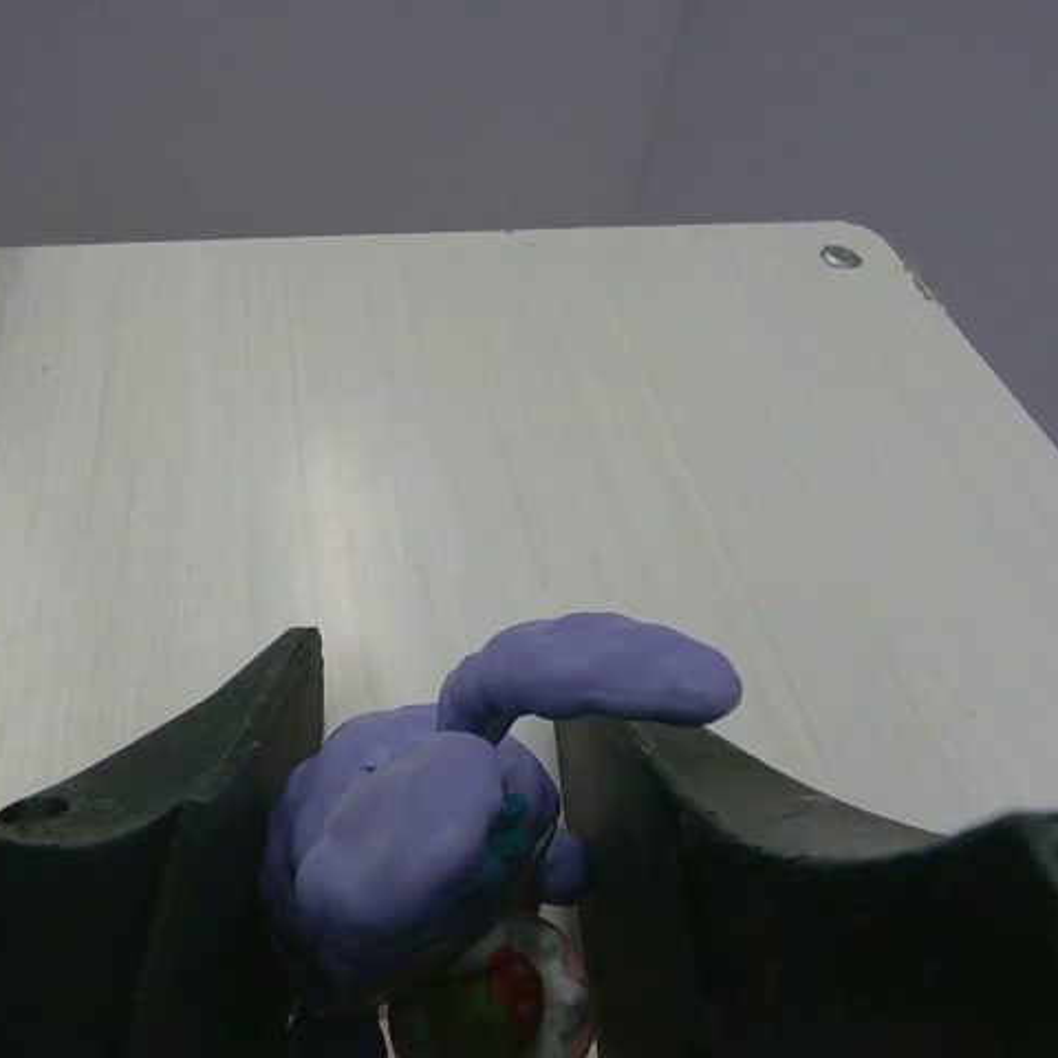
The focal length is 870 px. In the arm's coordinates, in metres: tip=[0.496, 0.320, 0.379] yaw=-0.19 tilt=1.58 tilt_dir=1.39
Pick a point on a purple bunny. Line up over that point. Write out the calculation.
Purple bunny: at (413, 832)
Spot straight below the gripper: (433, 686)
Error right in the picture ≈ -0.006 m
Error up in the picture ≈ -0.050 m
Picture right, in the arm's axes = (cos(yaw), sin(yaw)) = (cos(-0.19), sin(-0.19)) = (0.982, -0.189)
Picture up, in the arm's axes = (-sin(yaw), cos(yaw)) = (0.189, 0.982)
Move = error right × picture right + error up × picture up = -0.006 × (0.982, -0.189) + (-0.050) × (0.189, 0.982) = (-0.015, -0.048) m
Target = tip + move = (0.496, 0.320) + (-0.015, -0.048) = (0.481, 0.272) m
Distance to move = √((-0.015)² + (-0.048)²) = 0.050 m
Lined up to begin with (within 0.02 m)? 0.050 ≥ 0.02, so no
